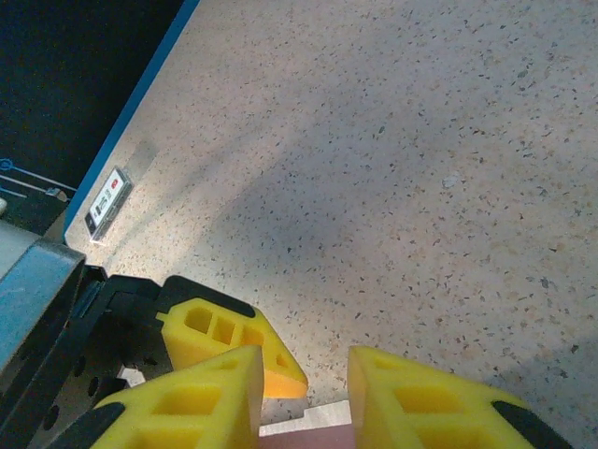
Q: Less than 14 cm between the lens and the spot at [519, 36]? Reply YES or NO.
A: NO
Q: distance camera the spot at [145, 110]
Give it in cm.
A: About 49 cm
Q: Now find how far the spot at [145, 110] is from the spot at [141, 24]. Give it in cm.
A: About 16 cm
